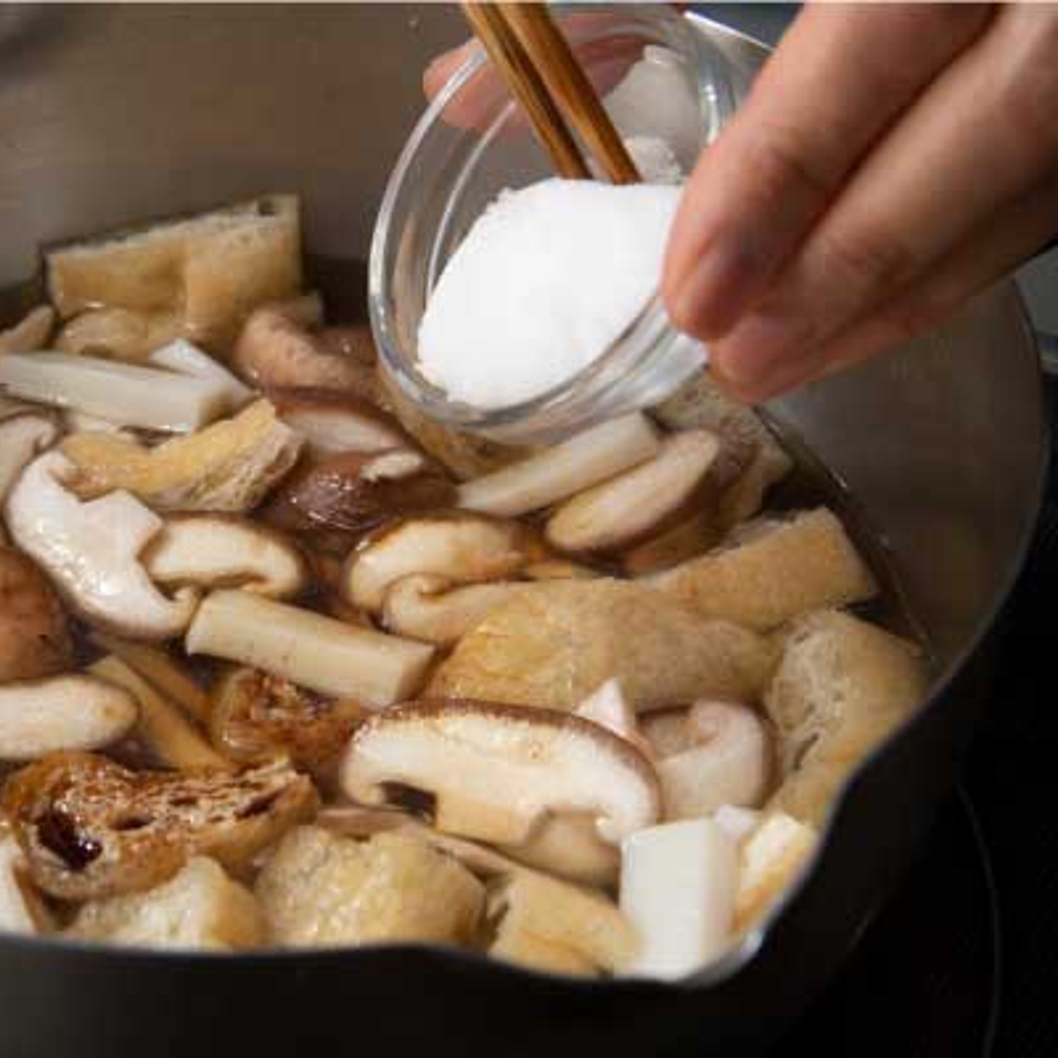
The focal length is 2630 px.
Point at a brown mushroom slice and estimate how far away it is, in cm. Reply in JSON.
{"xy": [501, 768], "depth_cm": 37.7}
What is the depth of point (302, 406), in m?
0.45
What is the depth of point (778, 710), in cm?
39.8
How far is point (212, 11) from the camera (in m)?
0.48
